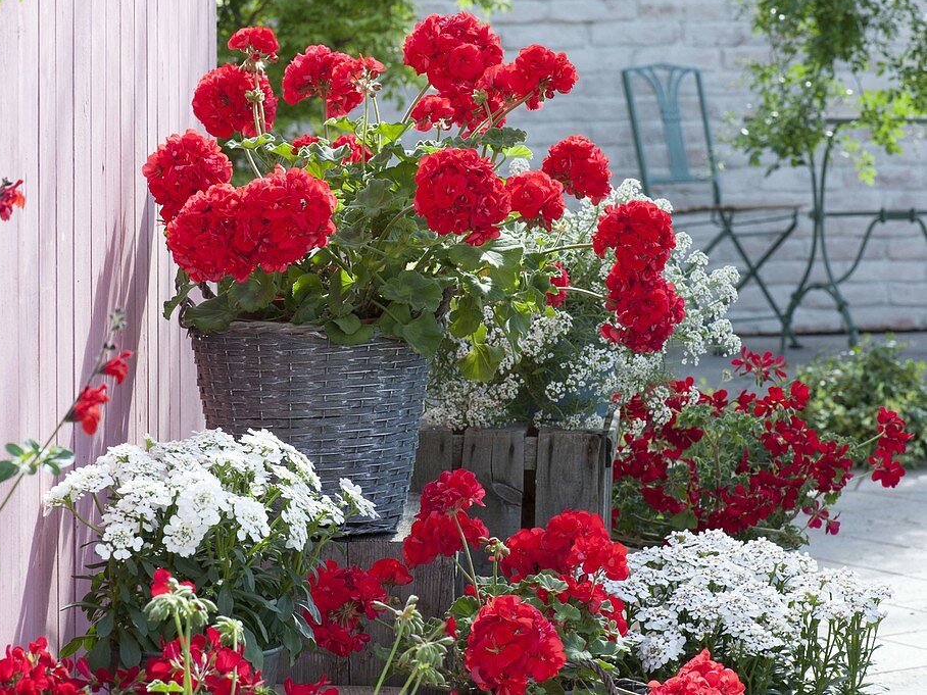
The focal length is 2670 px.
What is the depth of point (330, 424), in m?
3.764
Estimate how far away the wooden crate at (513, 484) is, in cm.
458.2
